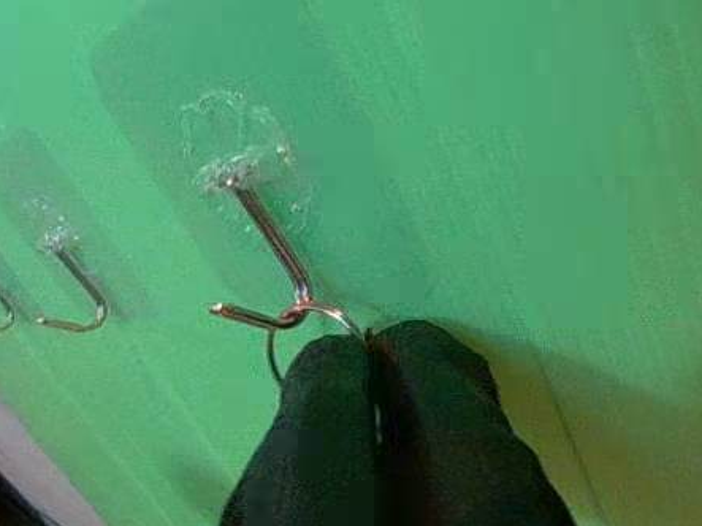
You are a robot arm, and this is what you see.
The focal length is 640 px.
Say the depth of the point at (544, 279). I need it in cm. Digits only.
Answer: 8.4
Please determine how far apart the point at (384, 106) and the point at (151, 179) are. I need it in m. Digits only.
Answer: 0.059
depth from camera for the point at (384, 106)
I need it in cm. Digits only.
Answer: 8.2
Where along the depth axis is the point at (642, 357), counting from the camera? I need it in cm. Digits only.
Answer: 8.3
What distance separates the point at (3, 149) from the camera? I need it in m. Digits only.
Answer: 0.160
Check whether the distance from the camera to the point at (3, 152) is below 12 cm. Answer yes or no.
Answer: no
